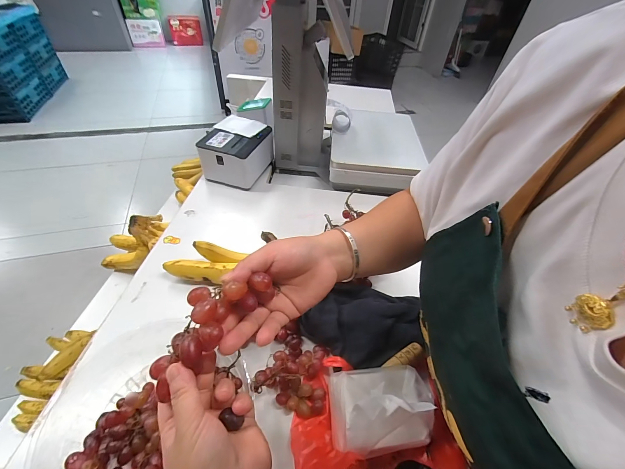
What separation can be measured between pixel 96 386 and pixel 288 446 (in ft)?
0.923

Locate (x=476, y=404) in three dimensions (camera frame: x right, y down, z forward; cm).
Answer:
(11.7, 12.1, 20.1)

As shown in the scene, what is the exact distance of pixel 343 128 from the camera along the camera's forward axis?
2.762ft

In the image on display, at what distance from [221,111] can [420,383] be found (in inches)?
107.66

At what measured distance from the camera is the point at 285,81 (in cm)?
67.7

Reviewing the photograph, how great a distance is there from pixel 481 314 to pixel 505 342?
0.96 inches

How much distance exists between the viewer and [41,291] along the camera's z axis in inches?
56.91

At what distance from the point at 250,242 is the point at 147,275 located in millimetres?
220

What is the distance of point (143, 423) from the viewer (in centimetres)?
34.3

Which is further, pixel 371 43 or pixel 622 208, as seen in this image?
pixel 371 43

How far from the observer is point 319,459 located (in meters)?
0.341

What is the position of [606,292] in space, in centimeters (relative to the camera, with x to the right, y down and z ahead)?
(16.1, 3.2, 15.4)

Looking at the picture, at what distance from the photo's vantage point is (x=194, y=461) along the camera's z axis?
0.633 ft

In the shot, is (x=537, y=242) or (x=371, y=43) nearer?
(x=537, y=242)

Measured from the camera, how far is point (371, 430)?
0.342 metres

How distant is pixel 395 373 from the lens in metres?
0.409

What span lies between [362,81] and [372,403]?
2348mm

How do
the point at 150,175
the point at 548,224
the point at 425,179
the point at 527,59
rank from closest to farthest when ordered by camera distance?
the point at 548,224 → the point at 527,59 → the point at 425,179 → the point at 150,175

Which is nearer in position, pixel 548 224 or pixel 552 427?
pixel 552 427

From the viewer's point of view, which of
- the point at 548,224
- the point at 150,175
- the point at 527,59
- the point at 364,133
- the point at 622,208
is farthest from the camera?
the point at 150,175

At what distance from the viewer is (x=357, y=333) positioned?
46.5 cm

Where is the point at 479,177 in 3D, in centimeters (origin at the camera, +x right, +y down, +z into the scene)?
(13.7, -4.7, 23.1)

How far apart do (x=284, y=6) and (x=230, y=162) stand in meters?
0.351
